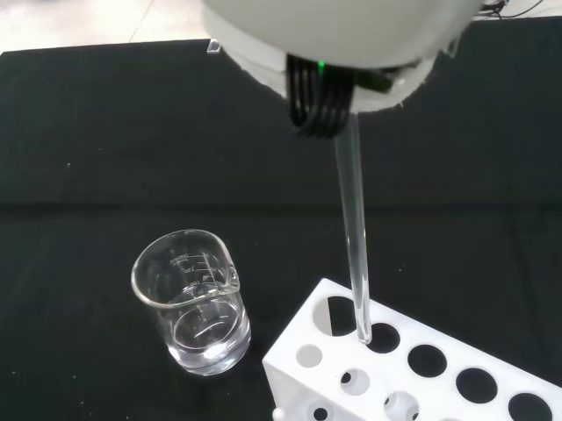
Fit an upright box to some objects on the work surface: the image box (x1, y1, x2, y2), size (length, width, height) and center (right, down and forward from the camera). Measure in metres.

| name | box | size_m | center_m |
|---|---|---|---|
| clear glass beaker | [132, 230, 251, 375] | [0.068, 0.065, 0.098] | [-0.062, 0.071, 0.400] |

